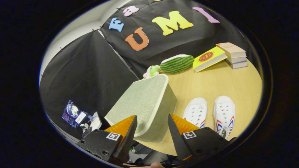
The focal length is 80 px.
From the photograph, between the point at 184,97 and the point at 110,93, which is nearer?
the point at 184,97

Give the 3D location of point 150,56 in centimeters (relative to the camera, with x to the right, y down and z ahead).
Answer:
(-1.6, -39.1, 84.4)

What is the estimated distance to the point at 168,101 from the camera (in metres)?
0.27

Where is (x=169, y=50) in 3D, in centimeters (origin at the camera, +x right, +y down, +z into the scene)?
(19.3, -41.3, 70.3)

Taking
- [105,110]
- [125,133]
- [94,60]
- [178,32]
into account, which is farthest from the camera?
[105,110]

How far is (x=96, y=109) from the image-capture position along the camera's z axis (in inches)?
32.05

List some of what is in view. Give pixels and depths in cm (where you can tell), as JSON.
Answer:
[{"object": "wooden table", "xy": [210, 84], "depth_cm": 30.9}, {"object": "pale green fabric storage box", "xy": [144, 105]}, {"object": "watermelon-shaped plush", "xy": [177, 63], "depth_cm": 50.8}, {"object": "yellow book", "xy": [207, 58], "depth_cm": 36.5}]

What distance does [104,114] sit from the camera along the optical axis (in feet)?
2.87

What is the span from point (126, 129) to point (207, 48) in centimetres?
87.1

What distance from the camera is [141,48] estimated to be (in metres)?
0.80

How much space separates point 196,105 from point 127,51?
1010mm

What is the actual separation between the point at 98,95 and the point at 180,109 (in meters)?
1.03

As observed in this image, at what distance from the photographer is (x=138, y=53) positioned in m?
0.86

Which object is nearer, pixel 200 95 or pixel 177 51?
pixel 200 95

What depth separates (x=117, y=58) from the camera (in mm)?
980

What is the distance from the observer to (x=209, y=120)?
179 mm

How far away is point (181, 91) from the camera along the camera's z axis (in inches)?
16.06

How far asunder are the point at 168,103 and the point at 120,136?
0.23 m
